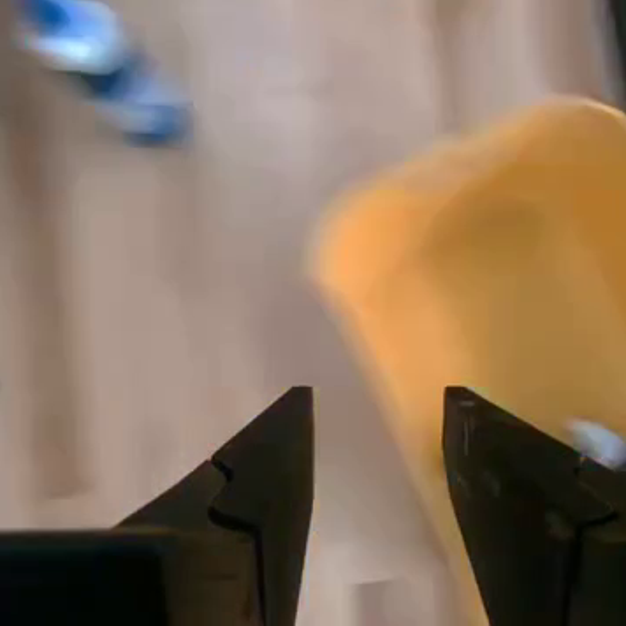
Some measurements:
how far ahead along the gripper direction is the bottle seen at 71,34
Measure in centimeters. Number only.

16.6

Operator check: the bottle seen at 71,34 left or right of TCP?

left

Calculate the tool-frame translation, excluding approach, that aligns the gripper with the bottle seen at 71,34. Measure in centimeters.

left 11.9, up 8.1

